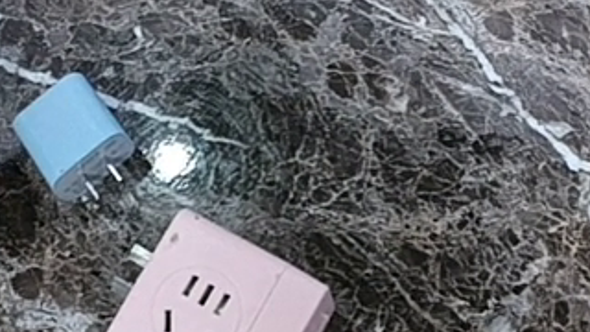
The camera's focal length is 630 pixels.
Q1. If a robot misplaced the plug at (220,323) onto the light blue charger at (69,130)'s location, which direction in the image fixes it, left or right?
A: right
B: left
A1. A

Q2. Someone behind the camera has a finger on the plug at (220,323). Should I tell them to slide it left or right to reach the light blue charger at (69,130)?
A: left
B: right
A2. A

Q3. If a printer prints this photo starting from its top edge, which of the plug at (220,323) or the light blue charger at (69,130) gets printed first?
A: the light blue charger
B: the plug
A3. A

